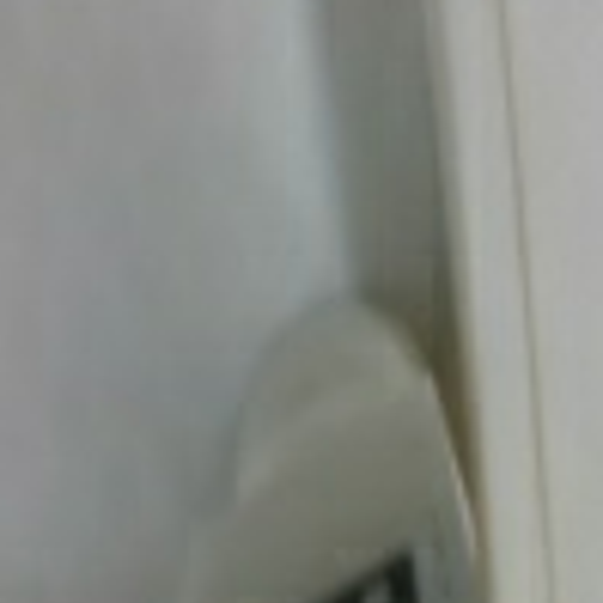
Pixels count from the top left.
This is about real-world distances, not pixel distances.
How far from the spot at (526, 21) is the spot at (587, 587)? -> 4.4 cm
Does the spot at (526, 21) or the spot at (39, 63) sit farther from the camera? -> the spot at (39, 63)
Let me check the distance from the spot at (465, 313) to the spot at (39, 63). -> 6.6 cm
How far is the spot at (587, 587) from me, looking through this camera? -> 12.7 cm
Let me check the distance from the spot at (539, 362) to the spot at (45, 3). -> 7.6 cm
